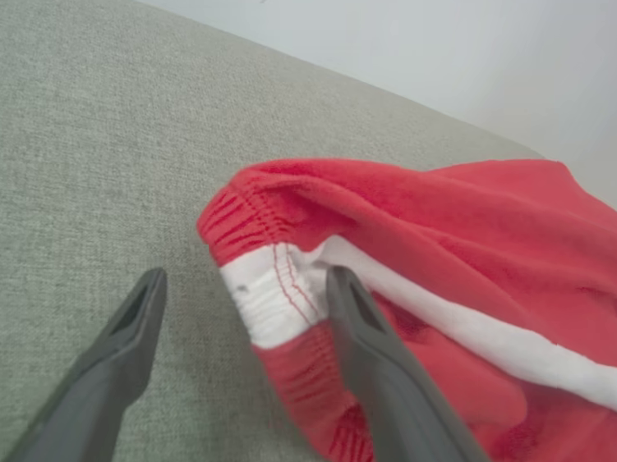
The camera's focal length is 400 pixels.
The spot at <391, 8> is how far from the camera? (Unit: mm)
~567 millimetres

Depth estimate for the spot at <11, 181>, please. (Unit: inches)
~4.9 inches

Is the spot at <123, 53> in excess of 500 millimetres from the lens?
No

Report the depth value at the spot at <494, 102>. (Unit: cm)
~75.3 centimetres

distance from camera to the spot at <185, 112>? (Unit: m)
~0.205 metres

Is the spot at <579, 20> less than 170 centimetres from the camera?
Yes

